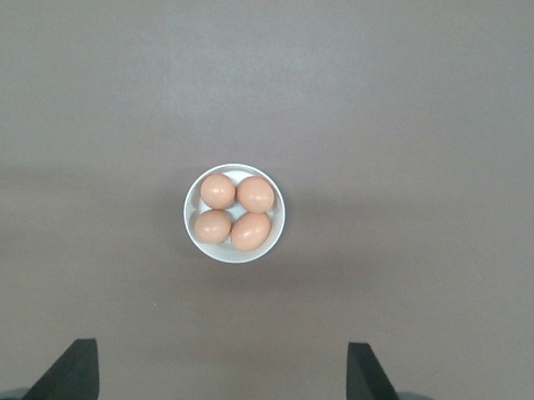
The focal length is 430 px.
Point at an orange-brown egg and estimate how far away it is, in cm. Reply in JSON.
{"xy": [219, 188], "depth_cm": 49.1}
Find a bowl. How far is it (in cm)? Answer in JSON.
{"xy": [223, 252], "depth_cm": 51.7}
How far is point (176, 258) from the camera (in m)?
0.56
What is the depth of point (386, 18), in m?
0.50
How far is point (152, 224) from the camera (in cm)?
55.2
